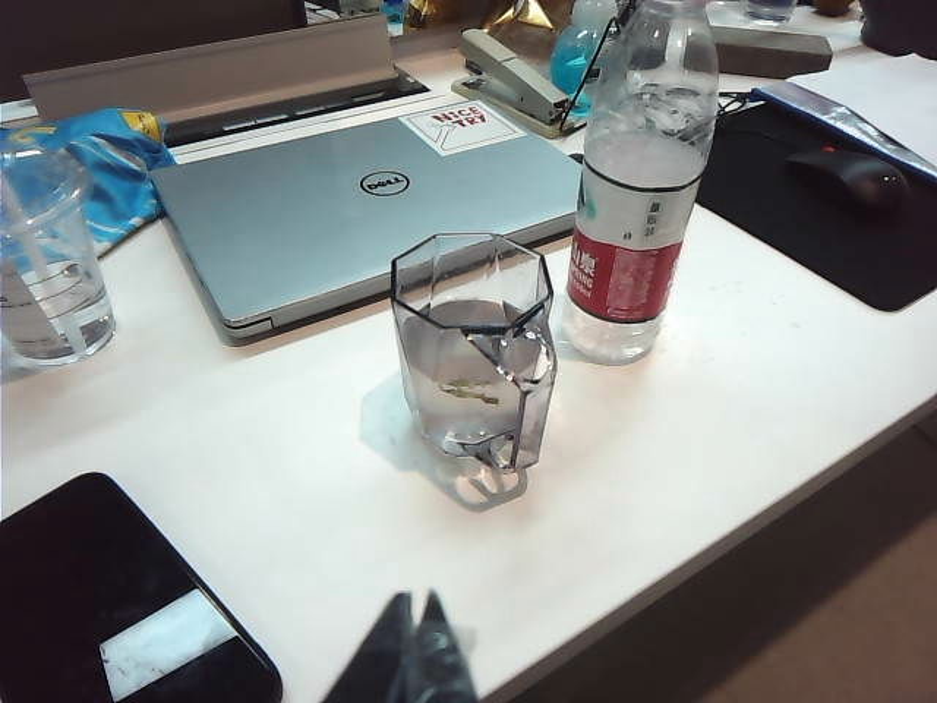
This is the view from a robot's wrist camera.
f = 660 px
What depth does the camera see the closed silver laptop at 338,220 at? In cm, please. approximately 50.0 cm
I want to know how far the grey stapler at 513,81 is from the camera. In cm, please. approximately 67.2 cm
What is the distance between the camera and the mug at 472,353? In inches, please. approximately 11.7 in
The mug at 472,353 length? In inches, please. approximately 4.7 in
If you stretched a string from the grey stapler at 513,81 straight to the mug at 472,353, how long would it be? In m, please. approximately 0.467 m
